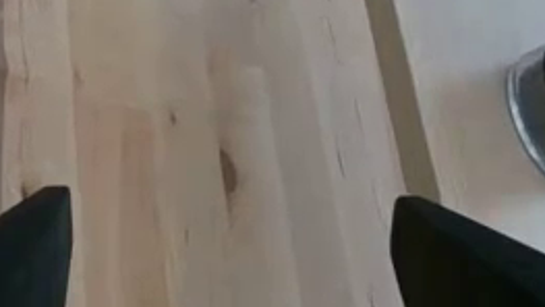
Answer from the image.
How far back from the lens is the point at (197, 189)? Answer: 347 millimeters
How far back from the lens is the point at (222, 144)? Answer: 371 millimeters
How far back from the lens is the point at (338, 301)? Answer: 397 millimeters
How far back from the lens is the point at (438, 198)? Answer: 223 millimeters
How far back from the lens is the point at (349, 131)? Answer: 458 millimeters
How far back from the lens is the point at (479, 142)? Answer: 252 millimeters
